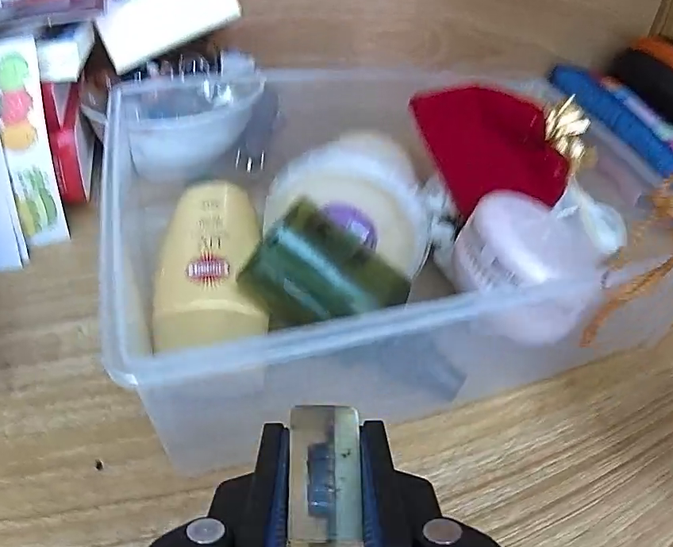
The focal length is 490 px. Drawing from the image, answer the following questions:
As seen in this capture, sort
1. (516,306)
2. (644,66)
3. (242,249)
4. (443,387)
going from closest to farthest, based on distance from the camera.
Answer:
(516,306) < (443,387) < (242,249) < (644,66)

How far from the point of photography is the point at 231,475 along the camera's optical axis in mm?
160

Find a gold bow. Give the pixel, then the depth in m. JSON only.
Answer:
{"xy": [567, 130], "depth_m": 0.218}

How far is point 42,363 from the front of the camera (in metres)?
0.176

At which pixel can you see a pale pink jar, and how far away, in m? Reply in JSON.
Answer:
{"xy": [517, 245], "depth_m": 0.170}

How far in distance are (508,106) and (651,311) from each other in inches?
4.77

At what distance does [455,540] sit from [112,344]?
8.5 cm

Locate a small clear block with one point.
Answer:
(324, 476)

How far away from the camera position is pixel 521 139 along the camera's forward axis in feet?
0.750

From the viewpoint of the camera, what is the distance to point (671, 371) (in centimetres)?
22.7

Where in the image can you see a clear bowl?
(183, 118)

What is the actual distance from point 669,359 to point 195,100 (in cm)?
29.4

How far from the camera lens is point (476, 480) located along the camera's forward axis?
0.558ft

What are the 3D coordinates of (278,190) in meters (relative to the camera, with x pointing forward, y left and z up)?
(0.189, 0.023, 0.033)

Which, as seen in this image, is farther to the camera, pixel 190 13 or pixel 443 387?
pixel 190 13

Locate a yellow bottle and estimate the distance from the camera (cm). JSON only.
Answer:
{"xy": [207, 269], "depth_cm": 18.7}

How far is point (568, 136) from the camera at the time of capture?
219mm

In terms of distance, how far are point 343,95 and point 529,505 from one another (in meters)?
0.211

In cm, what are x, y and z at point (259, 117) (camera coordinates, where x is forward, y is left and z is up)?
(24.2, 3.9, 8.1)

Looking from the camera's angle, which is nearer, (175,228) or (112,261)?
(112,261)

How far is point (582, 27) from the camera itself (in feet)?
1.252

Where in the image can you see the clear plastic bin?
(199, 365)

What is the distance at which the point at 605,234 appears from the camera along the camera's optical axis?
0.235 m
